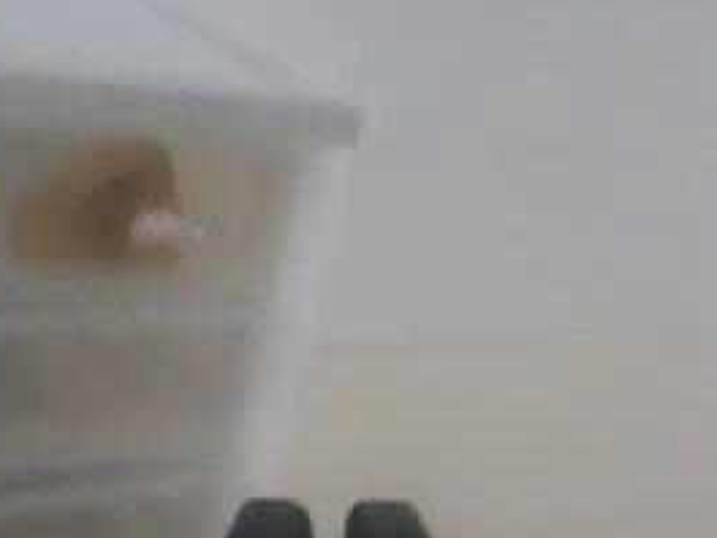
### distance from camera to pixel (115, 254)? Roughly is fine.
0.50 m.

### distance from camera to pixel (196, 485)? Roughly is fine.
0.58 m.

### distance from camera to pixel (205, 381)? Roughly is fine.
0.56 m.

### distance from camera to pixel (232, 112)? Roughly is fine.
0.50 m.

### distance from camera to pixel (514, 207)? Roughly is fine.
1.01 m.

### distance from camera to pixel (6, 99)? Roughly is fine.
0.45 m.

